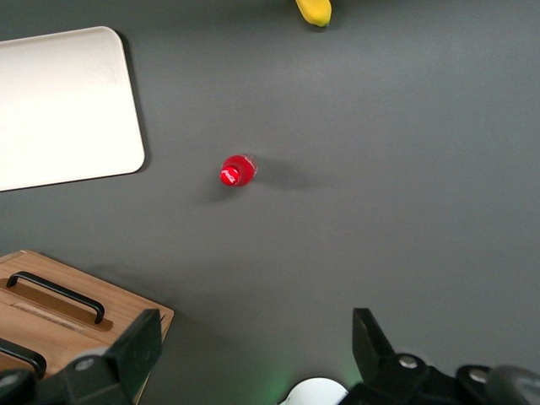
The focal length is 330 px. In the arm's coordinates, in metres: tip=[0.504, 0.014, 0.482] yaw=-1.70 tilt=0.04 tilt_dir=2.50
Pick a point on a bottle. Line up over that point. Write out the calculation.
Bottle: at (237, 171)
Going straight down, the gripper lands at: (274, 189)
Offset right in the picture ≈ -0.048 m
Offset up in the picture ≈ 0.047 m
Picture right, in the arm's axes = (cos(yaw), sin(yaw)) = (cos(-1.70), sin(-1.70)) = (-0.129, -0.992)
Picture up, in the arm's axes = (-sin(yaw), cos(yaw)) = (0.992, -0.129)
Move = offset right × picture right + offset up × picture up = -0.048 × (-0.129, -0.992) + 0.047 × (0.992, -0.129) = (0.053, 0.042) m
Target = tip + move = (0.504, 0.014) + (0.053, 0.042) = (0.557, 0.056) m
Length of the move = √(0.053² + 0.042²) = 0.068 m
Lined up before the move (within 0.02 m)? 0.068 ≥ 0.02, so no
